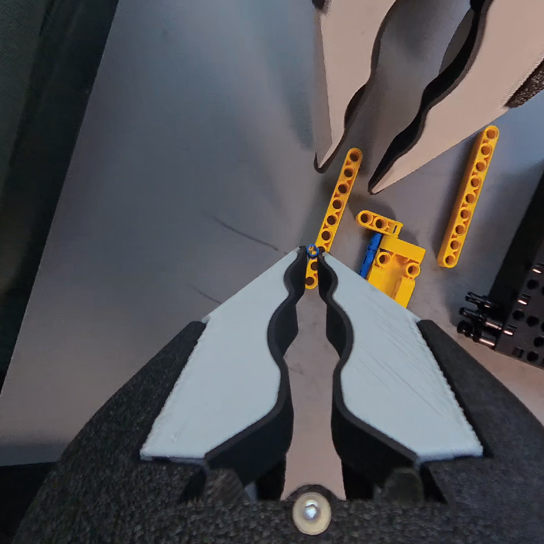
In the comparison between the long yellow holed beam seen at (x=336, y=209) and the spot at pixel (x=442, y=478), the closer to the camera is the spot at pixel (x=442, y=478).
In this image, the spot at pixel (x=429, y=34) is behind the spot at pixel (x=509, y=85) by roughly 6.0 cm.
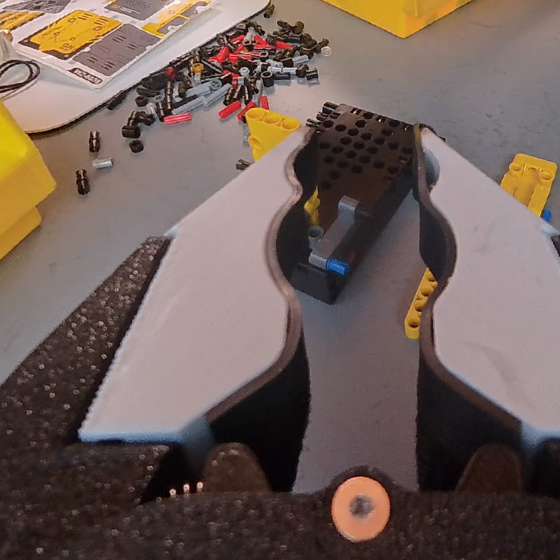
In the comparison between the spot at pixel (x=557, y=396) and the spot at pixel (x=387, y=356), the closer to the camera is the spot at pixel (x=557, y=396).
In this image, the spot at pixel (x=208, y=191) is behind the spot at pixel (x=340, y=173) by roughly 4.2 cm.
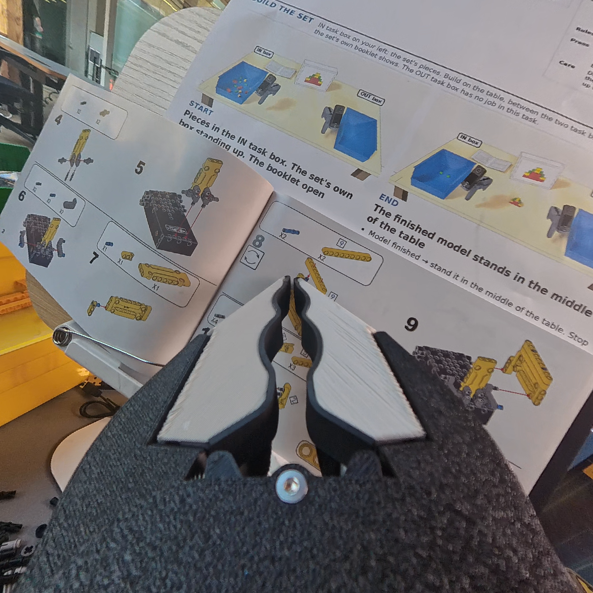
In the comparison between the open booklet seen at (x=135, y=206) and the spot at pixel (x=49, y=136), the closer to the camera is the open booklet seen at (x=135, y=206).
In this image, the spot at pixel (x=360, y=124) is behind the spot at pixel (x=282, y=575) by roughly 12.3 cm.
